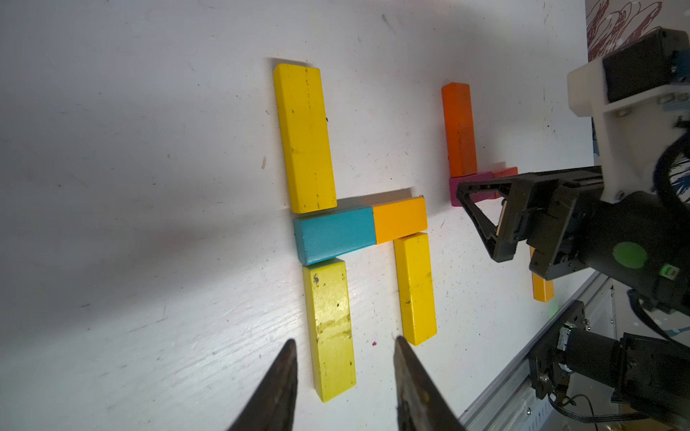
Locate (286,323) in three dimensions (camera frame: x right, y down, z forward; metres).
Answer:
(-0.040, 0.073, 0.169)

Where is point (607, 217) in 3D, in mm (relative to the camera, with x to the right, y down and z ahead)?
(172, 4, 157)

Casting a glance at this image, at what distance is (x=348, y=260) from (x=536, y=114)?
37.7 centimetres

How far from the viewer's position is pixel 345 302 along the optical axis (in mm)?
177

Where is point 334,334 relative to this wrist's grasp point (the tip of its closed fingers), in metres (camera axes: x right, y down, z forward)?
(-0.006, 0.032, 0.078)

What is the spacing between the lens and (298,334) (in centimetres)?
17.3

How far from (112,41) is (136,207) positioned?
7.9cm

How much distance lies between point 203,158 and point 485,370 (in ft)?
1.21

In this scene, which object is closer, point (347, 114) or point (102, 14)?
point (102, 14)

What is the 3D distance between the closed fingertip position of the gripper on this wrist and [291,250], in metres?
0.09

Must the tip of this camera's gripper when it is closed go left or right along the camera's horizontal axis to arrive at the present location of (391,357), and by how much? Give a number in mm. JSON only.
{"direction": "right", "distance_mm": 43}

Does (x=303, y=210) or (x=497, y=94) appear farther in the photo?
(x=497, y=94)

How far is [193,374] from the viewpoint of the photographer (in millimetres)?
140

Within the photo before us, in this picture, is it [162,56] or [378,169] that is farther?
[378,169]

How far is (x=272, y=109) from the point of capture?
0.16 metres

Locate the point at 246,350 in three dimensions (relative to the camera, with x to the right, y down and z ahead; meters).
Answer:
(-0.062, 0.084, 0.155)

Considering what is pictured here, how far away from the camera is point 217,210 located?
0.15 meters

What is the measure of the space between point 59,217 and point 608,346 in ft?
1.94

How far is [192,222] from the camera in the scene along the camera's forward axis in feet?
0.46

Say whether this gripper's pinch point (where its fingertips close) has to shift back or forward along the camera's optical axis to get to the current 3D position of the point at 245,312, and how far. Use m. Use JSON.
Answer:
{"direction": "forward", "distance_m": 0.060}

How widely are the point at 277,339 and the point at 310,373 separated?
0.04 meters

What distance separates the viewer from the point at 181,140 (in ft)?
0.45

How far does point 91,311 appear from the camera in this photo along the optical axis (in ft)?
0.39

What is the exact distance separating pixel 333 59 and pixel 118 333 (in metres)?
0.21

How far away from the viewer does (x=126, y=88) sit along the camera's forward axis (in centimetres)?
12.4

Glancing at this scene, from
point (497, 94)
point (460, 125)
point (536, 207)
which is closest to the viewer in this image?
point (536, 207)

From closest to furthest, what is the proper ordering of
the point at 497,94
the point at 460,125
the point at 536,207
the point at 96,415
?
the point at 96,415 → the point at 536,207 → the point at 460,125 → the point at 497,94
